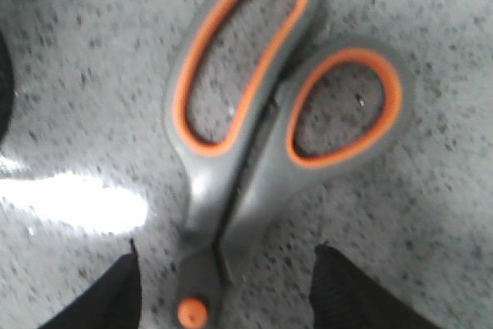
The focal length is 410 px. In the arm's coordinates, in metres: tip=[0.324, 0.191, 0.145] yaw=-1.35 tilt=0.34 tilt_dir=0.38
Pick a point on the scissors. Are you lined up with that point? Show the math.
Scissors: at (227, 220)
Going straight down, the gripper lands at: (234, 260)
Gap right in the image ≈ -0.002 m
Gap up in the image ≈ 0.014 m
Image right, in the arm's axes = (cos(yaw), sin(yaw)) = (cos(-1.35), sin(-1.35)) = (0.219, -0.976)
Image up, in the arm's axes = (-sin(yaw), cos(yaw)) = (0.976, 0.219)
Move = gap right * image right + gap up * image up = -0.002 * (0.219, -0.976) + 0.014 * (0.976, 0.219) = (0.013, 0.005) m
Target = tip + move = (0.324, 0.191) + (0.013, 0.005) = (0.337, 0.196) m
Distance to move = sqrt(0.013^2 + 0.005^2) = 0.014 m
Lined up (within 0.02 m)? 0.014 < 0.02, so yes
